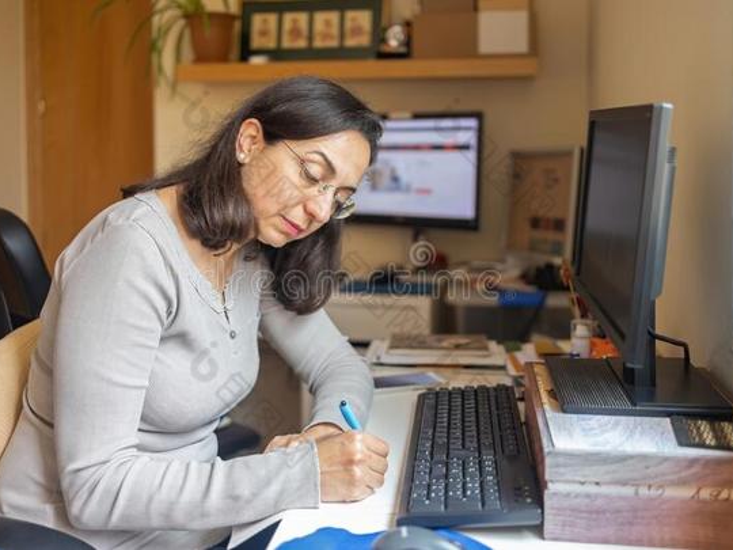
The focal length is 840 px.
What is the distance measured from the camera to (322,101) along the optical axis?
3.97 ft

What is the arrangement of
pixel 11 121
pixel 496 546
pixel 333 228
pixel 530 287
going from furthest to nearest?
pixel 11 121 > pixel 530 287 > pixel 333 228 > pixel 496 546

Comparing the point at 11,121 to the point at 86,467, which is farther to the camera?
the point at 11,121

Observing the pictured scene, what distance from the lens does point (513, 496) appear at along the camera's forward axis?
3.21 feet

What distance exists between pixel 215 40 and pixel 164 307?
2.07 m

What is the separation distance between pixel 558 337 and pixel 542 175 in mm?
534

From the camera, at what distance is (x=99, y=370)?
1.01 meters

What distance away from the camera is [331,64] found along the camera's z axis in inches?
114

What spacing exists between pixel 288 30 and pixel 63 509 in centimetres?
220

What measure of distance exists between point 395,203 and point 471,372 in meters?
1.20

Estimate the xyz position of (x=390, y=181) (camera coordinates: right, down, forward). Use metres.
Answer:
(0.08, -0.32, 2.88)

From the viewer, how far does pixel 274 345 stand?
5.08 ft

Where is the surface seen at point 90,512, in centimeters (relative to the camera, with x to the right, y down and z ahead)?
(-34, 29, 102)

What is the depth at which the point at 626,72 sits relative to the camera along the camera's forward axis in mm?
2043

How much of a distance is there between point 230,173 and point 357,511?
0.51 metres

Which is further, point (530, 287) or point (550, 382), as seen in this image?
point (530, 287)

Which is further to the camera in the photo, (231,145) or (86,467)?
(231,145)

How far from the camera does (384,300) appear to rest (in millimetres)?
2559

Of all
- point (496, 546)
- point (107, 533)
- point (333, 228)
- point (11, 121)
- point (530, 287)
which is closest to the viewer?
point (496, 546)

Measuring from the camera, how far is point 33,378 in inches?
45.9

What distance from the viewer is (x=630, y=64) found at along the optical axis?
199 cm

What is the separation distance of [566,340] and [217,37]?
5.31 feet

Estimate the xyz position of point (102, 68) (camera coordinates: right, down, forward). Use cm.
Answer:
(-121, -94, 385)
